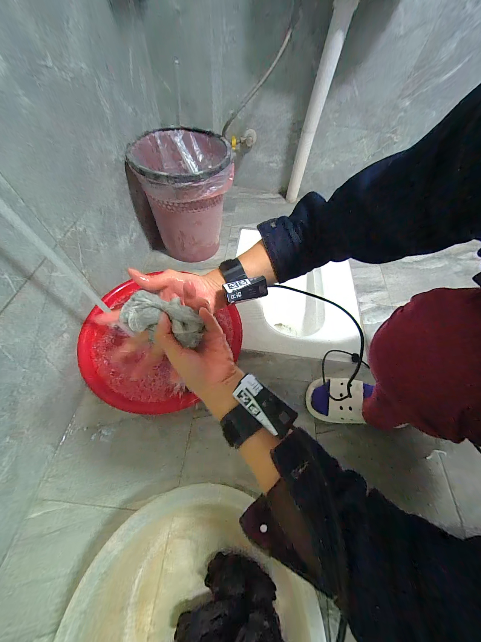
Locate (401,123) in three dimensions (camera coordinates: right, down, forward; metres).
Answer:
(0.593, -0.727, 0.782)

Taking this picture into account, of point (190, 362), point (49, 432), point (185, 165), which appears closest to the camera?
point (190, 362)

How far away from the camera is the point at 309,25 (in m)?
0.59

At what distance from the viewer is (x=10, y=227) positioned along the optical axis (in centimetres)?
31.1

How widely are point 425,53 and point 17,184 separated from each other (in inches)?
44.74

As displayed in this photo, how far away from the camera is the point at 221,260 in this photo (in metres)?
0.79

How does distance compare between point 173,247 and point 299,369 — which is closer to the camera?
point 299,369

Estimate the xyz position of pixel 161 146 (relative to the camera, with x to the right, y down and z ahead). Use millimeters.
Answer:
(-229, -504, 616)

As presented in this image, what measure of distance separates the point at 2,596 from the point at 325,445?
2.086 feet

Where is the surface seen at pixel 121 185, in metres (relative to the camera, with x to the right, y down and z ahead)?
(-0.303, -0.346, 0.540)

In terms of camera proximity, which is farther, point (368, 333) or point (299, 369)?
point (368, 333)

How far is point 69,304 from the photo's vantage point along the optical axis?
43.4 centimetres

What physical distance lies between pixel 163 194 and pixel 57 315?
367 millimetres

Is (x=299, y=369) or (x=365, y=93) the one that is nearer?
(x=299, y=369)

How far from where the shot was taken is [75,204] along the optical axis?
1.378ft

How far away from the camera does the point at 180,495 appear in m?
0.34

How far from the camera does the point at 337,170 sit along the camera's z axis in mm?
929

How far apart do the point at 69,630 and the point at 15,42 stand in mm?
771

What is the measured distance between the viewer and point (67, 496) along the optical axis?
42.2cm

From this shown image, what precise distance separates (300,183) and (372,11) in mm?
454

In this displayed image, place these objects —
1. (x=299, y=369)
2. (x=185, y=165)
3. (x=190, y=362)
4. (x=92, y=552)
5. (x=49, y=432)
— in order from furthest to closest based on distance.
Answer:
(x=185, y=165)
(x=299, y=369)
(x=49, y=432)
(x=92, y=552)
(x=190, y=362)

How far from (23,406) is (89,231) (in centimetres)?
35.9

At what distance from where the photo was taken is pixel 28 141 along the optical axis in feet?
1.07
